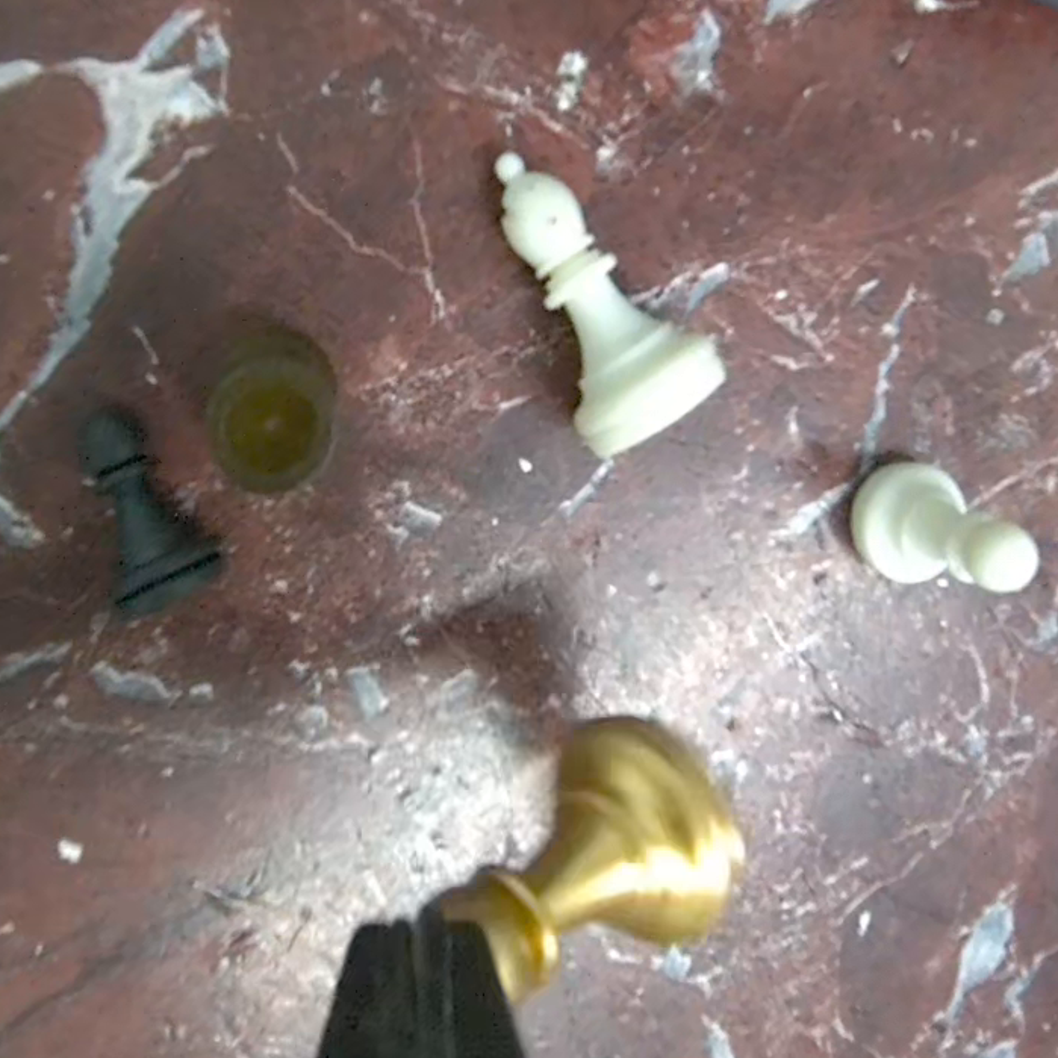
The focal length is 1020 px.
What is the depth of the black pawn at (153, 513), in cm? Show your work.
Real size ≈ 2.2 cm
Edge pixels: (132, 417), (173, 603)
Apparent size = √((173 − 132)² + (603 − 417)²) = 190 px
Depth = focal length × real size / apparent size = 1020 × 2.2 / 190 = 11.8 cm
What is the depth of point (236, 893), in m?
0.141
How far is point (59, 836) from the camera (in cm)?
13.6
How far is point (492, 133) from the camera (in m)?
0.135
